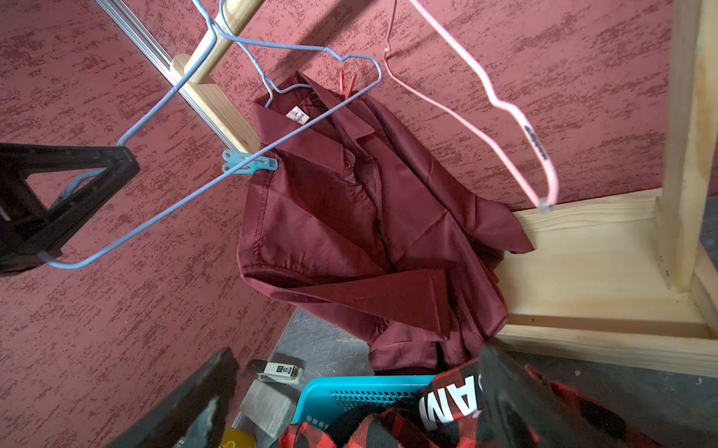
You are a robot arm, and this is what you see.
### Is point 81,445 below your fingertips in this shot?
yep

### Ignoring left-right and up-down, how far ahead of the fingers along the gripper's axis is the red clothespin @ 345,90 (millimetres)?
427 mm

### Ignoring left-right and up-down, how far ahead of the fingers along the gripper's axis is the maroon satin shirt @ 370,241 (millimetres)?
285 mm

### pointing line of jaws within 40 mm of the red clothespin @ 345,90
nope

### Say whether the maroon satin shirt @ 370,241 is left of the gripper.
nope

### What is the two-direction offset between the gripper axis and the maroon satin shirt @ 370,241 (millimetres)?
22 mm right, 123 mm down

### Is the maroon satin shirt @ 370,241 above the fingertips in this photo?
yep

